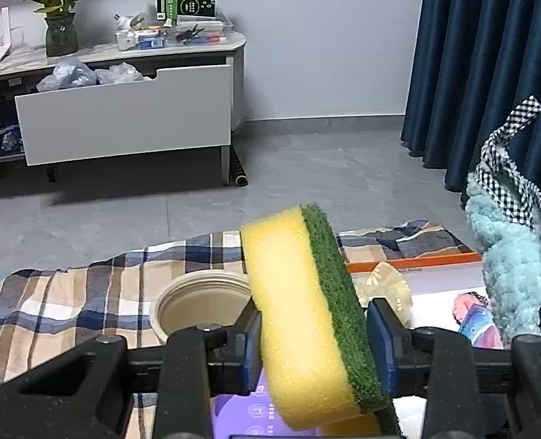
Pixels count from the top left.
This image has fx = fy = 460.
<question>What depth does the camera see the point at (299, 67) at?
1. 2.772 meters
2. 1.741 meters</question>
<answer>2</answer>
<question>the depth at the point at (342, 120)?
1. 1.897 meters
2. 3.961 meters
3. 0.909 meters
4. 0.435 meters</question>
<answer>1</answer>
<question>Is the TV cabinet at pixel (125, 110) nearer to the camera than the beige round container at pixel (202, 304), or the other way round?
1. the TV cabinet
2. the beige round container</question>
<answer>2</answer>
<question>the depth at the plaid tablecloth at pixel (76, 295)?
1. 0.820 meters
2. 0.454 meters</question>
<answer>2</answer>
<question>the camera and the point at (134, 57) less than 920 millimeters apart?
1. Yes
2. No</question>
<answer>2</answer>
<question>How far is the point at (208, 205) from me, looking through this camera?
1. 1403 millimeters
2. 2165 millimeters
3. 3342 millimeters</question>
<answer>1</answer>
